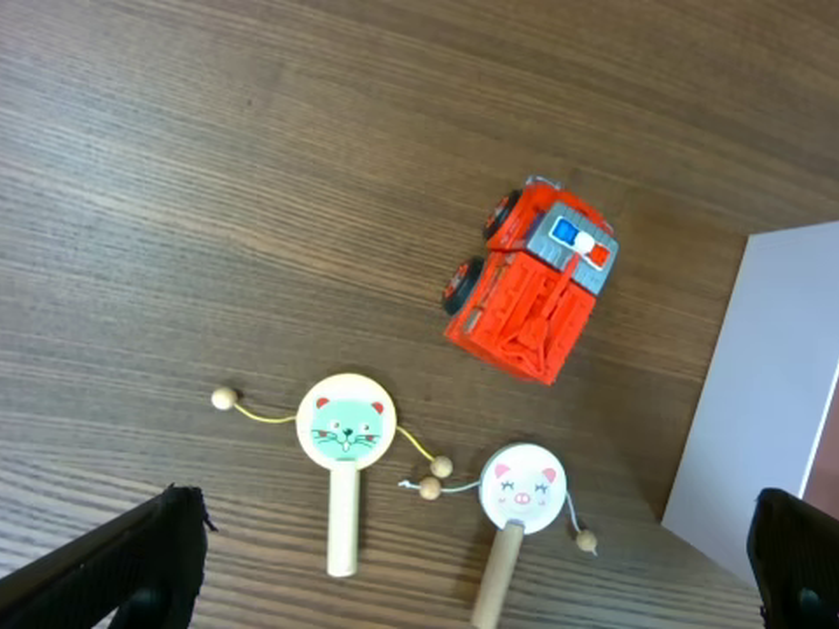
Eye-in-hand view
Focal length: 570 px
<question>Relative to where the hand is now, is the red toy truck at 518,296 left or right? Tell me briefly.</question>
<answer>Measured against the claw, the red toy truck at 518,296 lies right.</answer>
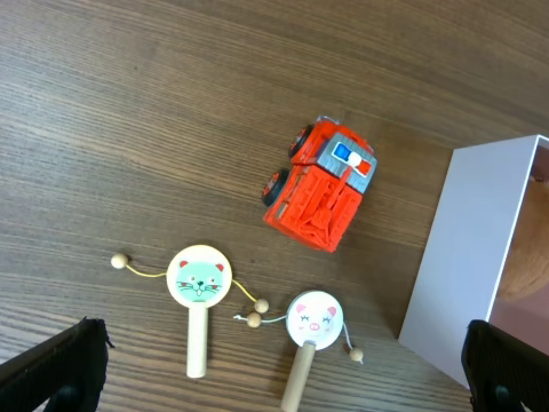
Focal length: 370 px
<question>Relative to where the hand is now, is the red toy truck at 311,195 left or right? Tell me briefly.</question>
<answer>Measured against the claw, the red toy truck at 311,195 lies right.</answer>
